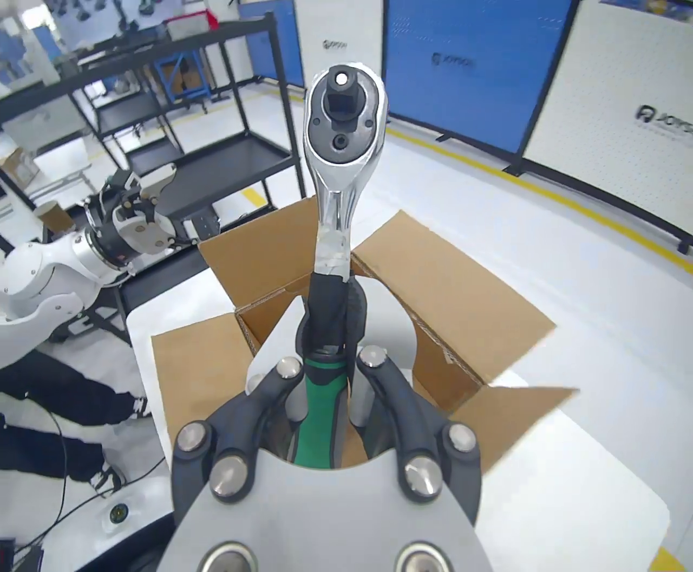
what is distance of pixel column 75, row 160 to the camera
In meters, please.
1.368m
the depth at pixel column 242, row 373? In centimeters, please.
34.6cm
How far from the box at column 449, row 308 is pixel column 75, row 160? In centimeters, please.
206.7cm
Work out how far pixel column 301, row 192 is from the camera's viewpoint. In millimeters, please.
1003mm
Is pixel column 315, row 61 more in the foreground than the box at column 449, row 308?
no
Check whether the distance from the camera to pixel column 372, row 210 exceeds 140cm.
yes
